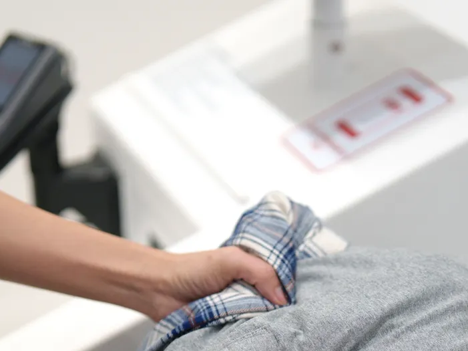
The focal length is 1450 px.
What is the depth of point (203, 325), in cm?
126.7
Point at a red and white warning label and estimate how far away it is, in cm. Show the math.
Position in the image: (366, 117)
Edge pixels: (292, 150), (435, 85)
Apparent span = √((435 − 292)² + (150 − 85)²) = 157 px
Real span ≈ 17.4 cm
Depth = focal length × real span / apparent span = 1450 × 17.4 / 157 = 160.7 cm
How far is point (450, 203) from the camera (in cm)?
156.0
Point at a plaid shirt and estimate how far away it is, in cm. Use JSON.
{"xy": [226, 305], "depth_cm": 127.1}
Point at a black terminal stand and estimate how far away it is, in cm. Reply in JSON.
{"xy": [29, 126], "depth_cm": 170.8}
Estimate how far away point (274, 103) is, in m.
1.721
